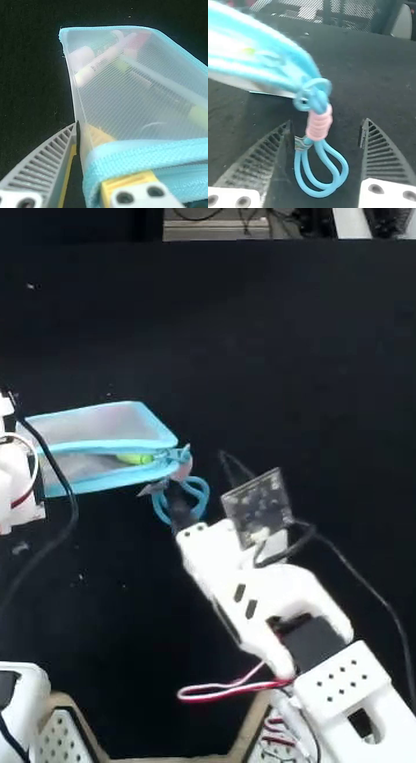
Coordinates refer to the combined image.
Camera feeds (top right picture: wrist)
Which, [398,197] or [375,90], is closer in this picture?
[398,197]

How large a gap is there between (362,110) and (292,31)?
275 mm

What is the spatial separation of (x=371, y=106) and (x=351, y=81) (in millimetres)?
59

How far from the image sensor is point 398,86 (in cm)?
30.1

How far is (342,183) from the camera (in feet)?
0.662

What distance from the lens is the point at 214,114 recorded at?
276 mm

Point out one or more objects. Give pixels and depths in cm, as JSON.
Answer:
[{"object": "pink wrap", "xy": [319, 123], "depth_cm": 14.2}]

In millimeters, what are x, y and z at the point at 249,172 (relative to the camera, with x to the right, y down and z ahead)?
(-29, 32, 90)

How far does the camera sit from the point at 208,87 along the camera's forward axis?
317mm

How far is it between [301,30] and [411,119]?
0.311 meters

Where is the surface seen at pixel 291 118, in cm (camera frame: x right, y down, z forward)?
(-2.8, 1.9, 26.5)

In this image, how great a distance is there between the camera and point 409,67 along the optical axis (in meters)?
0.335

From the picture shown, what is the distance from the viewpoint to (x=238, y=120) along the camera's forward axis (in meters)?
0.266

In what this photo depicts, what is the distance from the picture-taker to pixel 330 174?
0.209 m

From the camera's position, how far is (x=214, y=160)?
8.83 inches

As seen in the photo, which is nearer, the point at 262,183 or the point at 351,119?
the point at 262,183

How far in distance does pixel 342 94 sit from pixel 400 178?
21.3cm

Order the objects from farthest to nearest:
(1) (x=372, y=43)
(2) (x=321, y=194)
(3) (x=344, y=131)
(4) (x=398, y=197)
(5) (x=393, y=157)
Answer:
1. (1) (x=372, y=43)
2. (3) (x=344, y=131)
3. (2) (x=321, y=194)
4. (5) (x=393, y=157)
5. (4) (x=398, y=197)
